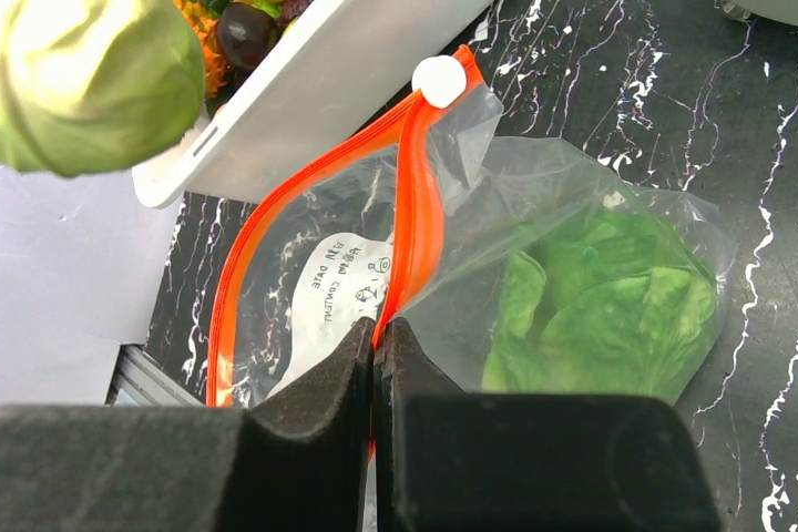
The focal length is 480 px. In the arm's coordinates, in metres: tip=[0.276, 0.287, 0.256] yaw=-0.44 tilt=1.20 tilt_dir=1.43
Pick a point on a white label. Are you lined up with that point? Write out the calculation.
White label: at (339, 293)
Where the gripper would land, going straight down: (592, 353)
Error right in the picture ≈ -0.032 m
Error up in the picture ≈ 0.016 m
Picture right, in the arm's axes = (cos(yaw), sin(yaw)) = (cos(-0.44), sin(-0.44)) = (0.905, -0.426)
Picture up, in the arm's axes = (-sin(yaw), cos(yaw)) = (0.426, 0.905)
Move = error right × picture right + error up × picture up = -0.032 × (0.905, -0.426) + 0.016 × (0.426, 0.905) = (-0.022, 0.028) m
Goal = tip + move = (0.276, 0.287) + (-0.022, 0.028) = (0.254, 0.315) m
Length of the move = √((-0.022)² + 0.028²) = 0.036 m
Lined up (within 0.02 m)? 0.036 ≥ 0.02, so no
